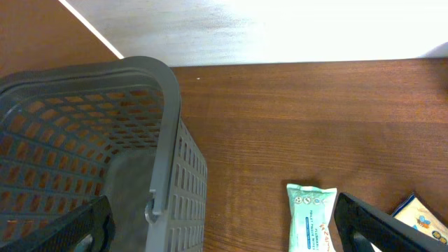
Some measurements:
### In gripper-forward terms, how far away is the green packet from the tips? [centimeters] Tell me briefly.
Approx. 22.9cm.

### For alignment with the green packet, is a left correction of the hand required?
No.

